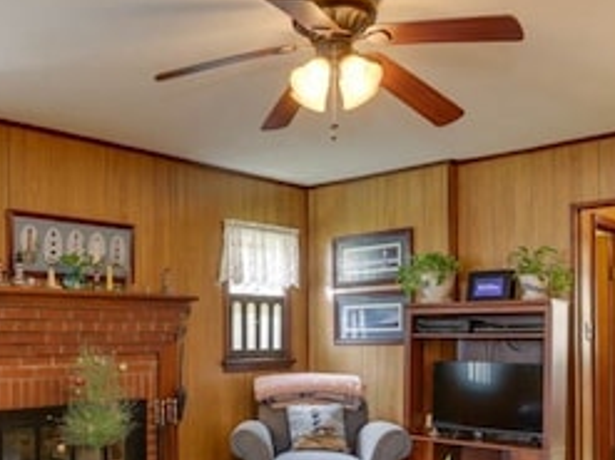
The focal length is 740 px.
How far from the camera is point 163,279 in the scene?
16.2 feet

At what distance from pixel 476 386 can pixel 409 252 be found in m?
1.12

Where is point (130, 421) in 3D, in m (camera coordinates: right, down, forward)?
(-1.11, 1.20, 4.41)

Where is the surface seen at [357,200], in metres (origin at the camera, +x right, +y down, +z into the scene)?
(0.35, -0.20, 5.93)

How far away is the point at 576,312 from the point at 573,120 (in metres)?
1.23

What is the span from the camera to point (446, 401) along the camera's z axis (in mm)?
5074

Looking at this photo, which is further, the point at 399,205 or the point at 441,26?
the point at 399,205

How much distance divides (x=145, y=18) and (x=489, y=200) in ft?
10.2

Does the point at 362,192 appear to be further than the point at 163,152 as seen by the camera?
Yes

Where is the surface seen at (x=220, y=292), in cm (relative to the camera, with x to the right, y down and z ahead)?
(-65, 46, 536)

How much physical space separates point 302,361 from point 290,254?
0.88 meters

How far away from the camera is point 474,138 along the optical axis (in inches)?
196

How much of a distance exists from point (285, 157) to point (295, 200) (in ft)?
2.91

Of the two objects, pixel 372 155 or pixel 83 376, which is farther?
pixel 372 155

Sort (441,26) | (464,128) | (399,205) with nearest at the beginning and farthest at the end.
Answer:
(441,26) < (464,128) < (399,205)

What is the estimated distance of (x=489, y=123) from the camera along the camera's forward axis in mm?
4649

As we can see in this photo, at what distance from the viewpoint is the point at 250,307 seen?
564cm

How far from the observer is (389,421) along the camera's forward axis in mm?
5395

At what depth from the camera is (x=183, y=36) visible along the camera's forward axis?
3.19 m

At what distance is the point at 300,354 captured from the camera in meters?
5.98

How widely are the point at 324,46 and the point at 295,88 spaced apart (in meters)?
0.18

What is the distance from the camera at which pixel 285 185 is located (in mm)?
6015

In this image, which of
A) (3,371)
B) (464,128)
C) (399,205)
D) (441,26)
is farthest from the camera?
(399,205)
